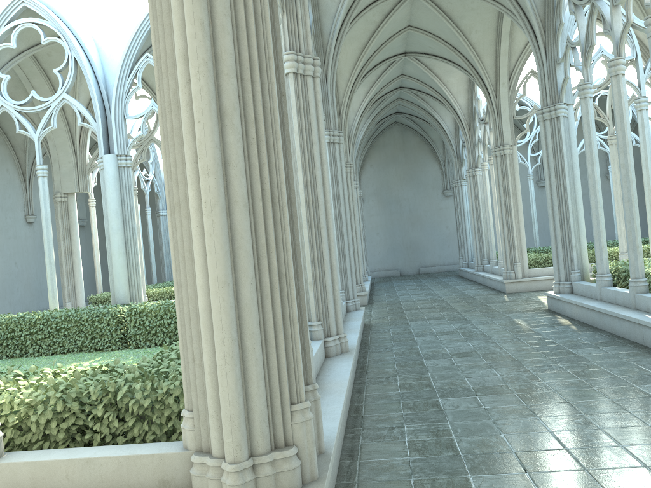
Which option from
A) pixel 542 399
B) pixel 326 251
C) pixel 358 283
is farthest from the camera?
pixel 358 283

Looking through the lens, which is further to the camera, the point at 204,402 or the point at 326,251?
the point at 326,251

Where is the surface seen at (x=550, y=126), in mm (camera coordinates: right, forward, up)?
(4456, 11147, 2319)

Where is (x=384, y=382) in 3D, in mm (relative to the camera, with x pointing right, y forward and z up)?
(708, 6786, -1664)

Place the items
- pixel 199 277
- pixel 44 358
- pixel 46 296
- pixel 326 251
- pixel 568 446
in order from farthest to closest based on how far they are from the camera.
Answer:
pixel 46 296 → pixel 44 358 → pixel 326 251 → pixel 568 446 → pixel 199 277

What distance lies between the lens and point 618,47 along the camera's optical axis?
8308 mm

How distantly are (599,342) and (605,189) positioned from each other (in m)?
22.6

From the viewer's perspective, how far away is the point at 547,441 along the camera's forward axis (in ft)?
14.5

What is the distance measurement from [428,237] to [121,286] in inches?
759

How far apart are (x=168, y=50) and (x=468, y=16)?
13.2m

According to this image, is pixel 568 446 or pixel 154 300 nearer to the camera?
pixel 568 446

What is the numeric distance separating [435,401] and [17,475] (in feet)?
12.6

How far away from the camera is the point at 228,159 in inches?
120

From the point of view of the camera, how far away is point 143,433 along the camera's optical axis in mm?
3669

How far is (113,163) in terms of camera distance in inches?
466

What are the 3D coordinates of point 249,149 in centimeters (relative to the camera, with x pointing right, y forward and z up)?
(-42, 314, 53)

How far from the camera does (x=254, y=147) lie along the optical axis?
10.3 feet

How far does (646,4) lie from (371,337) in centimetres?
650

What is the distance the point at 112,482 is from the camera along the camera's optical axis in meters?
3.24

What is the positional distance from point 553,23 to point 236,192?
10.1 m

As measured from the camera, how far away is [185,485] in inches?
126

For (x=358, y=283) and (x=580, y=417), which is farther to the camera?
(x=358, y=283)

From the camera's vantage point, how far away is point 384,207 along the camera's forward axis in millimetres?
28750
